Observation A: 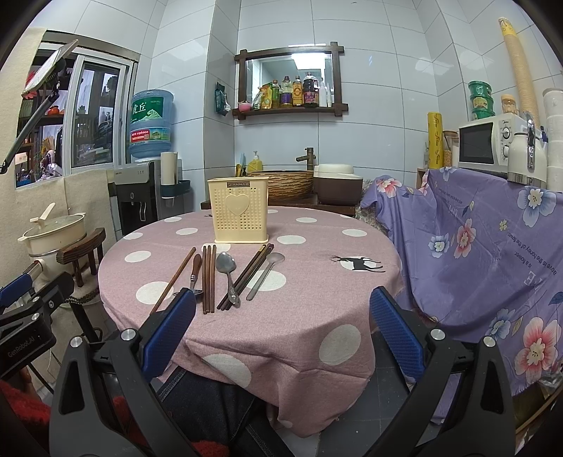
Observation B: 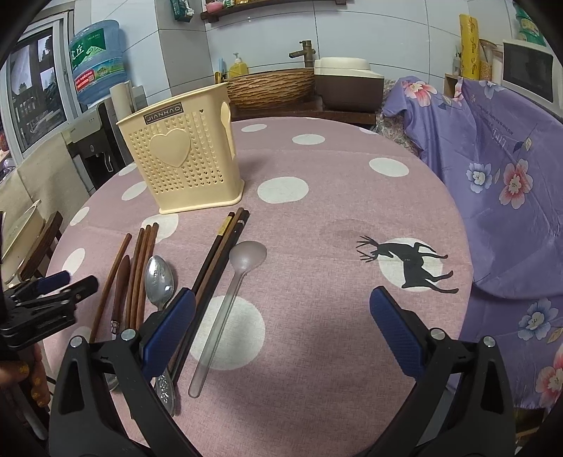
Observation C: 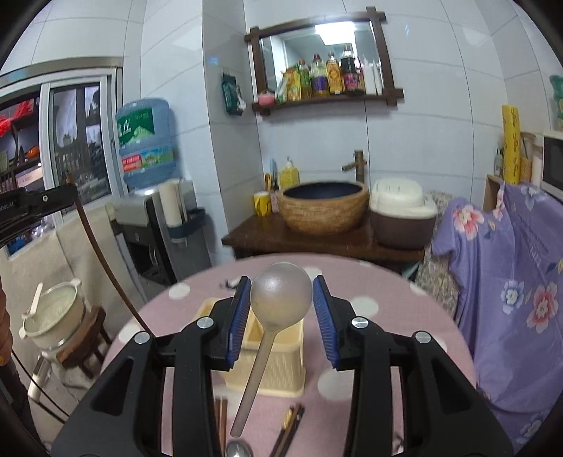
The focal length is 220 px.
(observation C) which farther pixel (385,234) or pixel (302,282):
pixel (385,234)
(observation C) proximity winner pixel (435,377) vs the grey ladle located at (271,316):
pixel (435,377)
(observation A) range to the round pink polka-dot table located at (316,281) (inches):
14
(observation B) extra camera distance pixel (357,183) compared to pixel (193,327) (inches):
5
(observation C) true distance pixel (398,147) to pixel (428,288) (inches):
26
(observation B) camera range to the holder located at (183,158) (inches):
9
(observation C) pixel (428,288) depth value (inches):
24
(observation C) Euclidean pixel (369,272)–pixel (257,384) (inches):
21
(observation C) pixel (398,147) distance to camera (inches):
35
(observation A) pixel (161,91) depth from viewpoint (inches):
34
